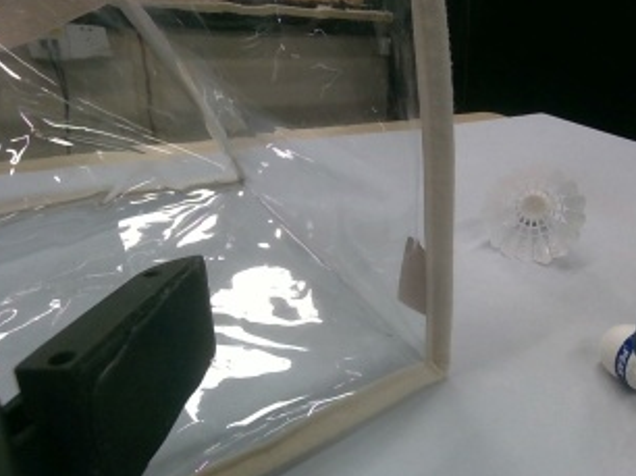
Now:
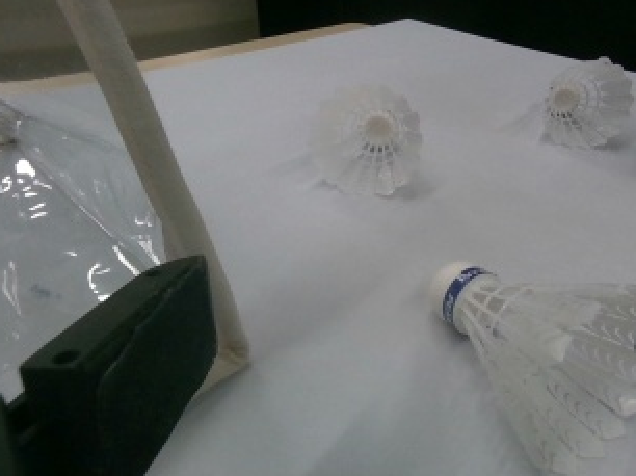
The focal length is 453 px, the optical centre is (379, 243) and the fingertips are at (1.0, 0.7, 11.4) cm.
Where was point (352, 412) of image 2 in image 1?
[536, 432]
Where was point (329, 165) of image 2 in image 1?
[495, 231]
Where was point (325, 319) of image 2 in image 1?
[503, 354]
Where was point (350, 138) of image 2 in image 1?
[509, 210]
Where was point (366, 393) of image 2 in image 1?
[547, 420]
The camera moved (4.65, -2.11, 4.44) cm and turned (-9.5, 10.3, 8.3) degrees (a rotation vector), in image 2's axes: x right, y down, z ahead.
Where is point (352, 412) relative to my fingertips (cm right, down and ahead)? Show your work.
Same point in image 1: (536, 432)
Lens distortion: small
Corrected for the turn = (536, 432) rotated by (9.5, -10.3, -8.3) degrees = (462, 326)
Parallax in x = 462 − 352 = 110 px
Pixels from centre = 462 − 379 = 83 px
Depth = (focal length × move right − pixels from centre × move ahead) / parallax = (453 × 4.65 − 83 × 4.44) / 110 = (2106.45 − 368.52) / 110 = 1737.93 / 110 = 15.8 cm
Right of the camera = (x − centre x) × depth / focal length = (352 − 379) × 15.8 / 453 = -0.9 cm
Down from the camera = (y − centre y) × depth / focal length = (412 − 243) × 15.8 / 453 = 5.9 cm
Offset = (right, down, depth) − fingertips = (-0.9, 5.9, 15.8) − (1.0, 0.7, 11.4) = (-1.9, 5.2, 4.4) cm
Would closing now pinch that exact spot? no
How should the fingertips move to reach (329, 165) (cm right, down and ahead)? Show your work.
Same point in image 1: (495, 231)
Lens distortion: small
Corrected for the turn = (495, 231) rotated by (9.5, -10.3, -8.3) degrees = (404, 146)
Parallax in x = 404 − 329 = 75 px
Pixels from centre = 404 − 379 = 25 px
Depth = (focal length × move right − pixels from centre × move ahead) / parallax = (453 × 4.65 − 25 × 4.44) / 75 = (2106.45 − 111) / 75 = 1995.45 / 75 = 26.6 cm
Right of the camera = (x − centre x) × depth / focal length = (329 − 379) × 26.6 / 453 = -2.9 cm
Down from the camera = (y − centre y) × depth / focal length = (165 − 243) × 26.6 / 453 = -4.6 cm
Offset = (right, down, depth) − fingertips = (-2.9, -4.6, 26.6) − (1.0, 0.7, 11.4) = (-3.9, -5.3, 15.2) cm
Would closing now pinch that exact spot? no
